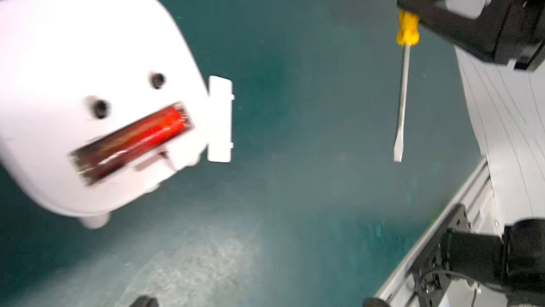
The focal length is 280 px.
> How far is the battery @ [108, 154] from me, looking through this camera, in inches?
4.8
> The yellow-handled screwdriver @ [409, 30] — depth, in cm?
23.6
